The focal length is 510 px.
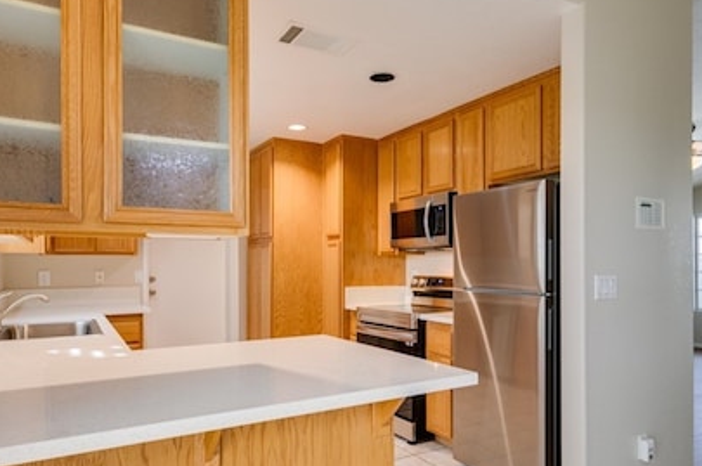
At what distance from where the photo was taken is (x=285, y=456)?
63.1 inches

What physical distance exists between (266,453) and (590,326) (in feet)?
5.00

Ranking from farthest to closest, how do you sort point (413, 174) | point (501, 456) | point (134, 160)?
1. point (413, 174)
2. point (501, 456)
3. point (134, 160)

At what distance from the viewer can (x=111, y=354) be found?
6.08ft

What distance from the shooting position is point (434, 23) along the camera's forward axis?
2.43m

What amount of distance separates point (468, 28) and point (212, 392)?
2042 mm

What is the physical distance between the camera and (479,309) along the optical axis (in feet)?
9.49

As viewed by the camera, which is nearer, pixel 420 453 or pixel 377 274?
pixel 420 453

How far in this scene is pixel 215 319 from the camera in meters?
5.37

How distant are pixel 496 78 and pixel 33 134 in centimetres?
251

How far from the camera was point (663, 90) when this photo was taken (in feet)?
8.50

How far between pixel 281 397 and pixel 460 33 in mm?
2013

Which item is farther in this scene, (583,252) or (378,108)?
(378,108)

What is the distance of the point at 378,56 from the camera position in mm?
2817

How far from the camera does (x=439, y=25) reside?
2446 mm

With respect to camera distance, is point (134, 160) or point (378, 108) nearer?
point (134, 160)

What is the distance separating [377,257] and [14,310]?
2.82 meters

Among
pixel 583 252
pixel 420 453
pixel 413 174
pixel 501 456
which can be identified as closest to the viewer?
pixel 583 252

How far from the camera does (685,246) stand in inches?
106

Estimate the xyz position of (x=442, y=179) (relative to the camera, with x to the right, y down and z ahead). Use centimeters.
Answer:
(67, -38, 370)

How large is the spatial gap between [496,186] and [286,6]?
5.73 feet

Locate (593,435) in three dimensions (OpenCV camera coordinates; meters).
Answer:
(1.09, 0.91, 2.23)

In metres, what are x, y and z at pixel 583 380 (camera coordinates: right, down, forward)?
(1.04, 0.66, 2.23)
